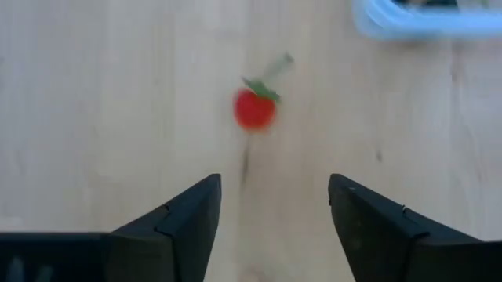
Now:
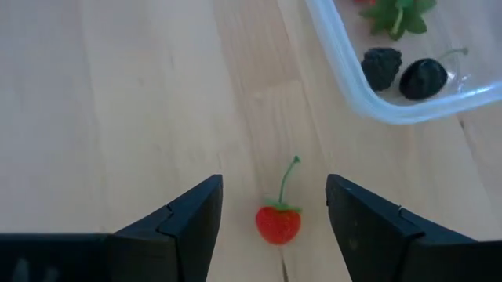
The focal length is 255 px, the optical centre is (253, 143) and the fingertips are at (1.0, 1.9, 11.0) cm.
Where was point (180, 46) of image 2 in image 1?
out of view
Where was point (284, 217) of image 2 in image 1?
[262, 104]
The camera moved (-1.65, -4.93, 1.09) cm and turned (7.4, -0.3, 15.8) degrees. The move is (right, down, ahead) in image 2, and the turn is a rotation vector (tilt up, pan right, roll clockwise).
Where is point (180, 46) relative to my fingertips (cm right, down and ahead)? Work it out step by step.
Same point in image 1: out of view, so can't triangulate
Depth by eye ~ 17.8 cm
Right of the camera = (x - centre x) * depth / focal length = (180 - 253) * 17.8 / 255 = -5.1 cm
Down from the camera = (y - centre y) * depth / focal length = (46 - 143) * 17.8 / 255 = -6.8 cm
Offset = (right, down, depth) - fingertips = (-5.1, -6.8, 17.8) - (1.0, 1.9, 11.0) = (-6.1, -8.7, 6.8) cm
Between the fingers? no
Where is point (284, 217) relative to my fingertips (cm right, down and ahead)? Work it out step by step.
Same point in image 1: (262, 104)
Lens distortion: small
Corrected for the turn = (262, 104) rotated by (-7.4, 0.3, -15.8) degrees = (257, 136)
Shift in y = 136 - 217 = -81 px
Pixels from centre = 136 - 143 = -7 px
Depth = (focal length * move down - pixels from centre * move ahead) / shift = (255 * (-4.93) - (-7) * 1.09) / (-81) = (-1257.15 - (-7.63)) / (-81) = -1249.52 / (-81) = 15.4 cm
Right of the camera = (x - centre x) * depth / focal length = (284 - 253) * 15.4 / 255 = 1.9 cm
Down from the camera = (y - centre y) * depth / focal length = (217 - 143) * 15.4 / 255 = 4.5 cm
Offset = (right, down, depth) - fingertips = (1.9, 4.5, 15.4) - (1.0, 1.9, 11.0) = (0.9, 2.6, 4.4) cm
Between the fingers? no
